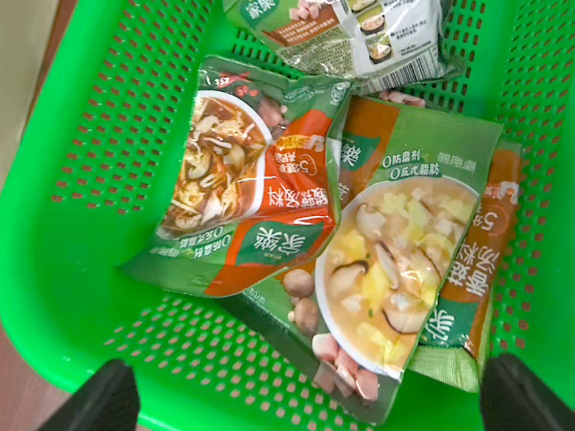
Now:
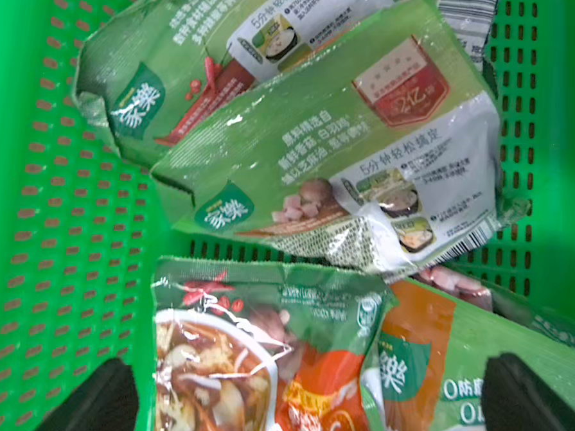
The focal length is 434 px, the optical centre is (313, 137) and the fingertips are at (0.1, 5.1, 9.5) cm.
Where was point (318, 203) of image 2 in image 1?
[319, 6]
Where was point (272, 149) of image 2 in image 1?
out of view
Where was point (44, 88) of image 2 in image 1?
out of view
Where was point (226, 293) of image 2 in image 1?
[247, 84]
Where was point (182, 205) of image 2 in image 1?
out of view
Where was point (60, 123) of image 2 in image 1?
out of view
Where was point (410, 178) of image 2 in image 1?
out of view
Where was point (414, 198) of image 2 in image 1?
[381, 20]
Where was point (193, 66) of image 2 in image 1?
out of view
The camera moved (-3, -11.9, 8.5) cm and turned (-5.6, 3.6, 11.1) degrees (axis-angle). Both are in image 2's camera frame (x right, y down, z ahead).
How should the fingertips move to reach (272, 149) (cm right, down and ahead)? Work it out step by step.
Same point in image 1: out of view, so can't triangulate
Depth by eye: about 15.2 cm
Right of the camera = (x - centre x) * depth / focal length = (272 - 313) * 15.2 / 434 = -1.4 cm
Down from the camera = (y - centre y) * depth / focal length = (149 - 137) * 15.2 / 434 = 0.4 cm
From the fingertips = (right, down, depth) - fingertips = (-1.4, 0.4, 15.2) - (0.1, 5.1, 9.5) = (-1.5, -4.7, 5.7) cm
Between the fingers? no
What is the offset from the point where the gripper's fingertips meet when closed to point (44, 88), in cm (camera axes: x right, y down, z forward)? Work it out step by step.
Same point in image 1: out of view, so can't triangulate
Depth by eye: about 15.7 cm
Right of the camera = (x - centre x) * depth / focal length = (44 - 313) * 15.7 / 434 = -9.7 cm
Down from the camera = (y - centre y) * depth / focal length = (88 - 137) * 15.7 / 434 = -1.8 cm
From the fingertips = (right, down, depth) - fingertips = (-9.7, -1.8, 15.7) - (0.1, 5.1, 9.5) = (-9.8, -6.9, 6.2) cm
Between the fingers? no
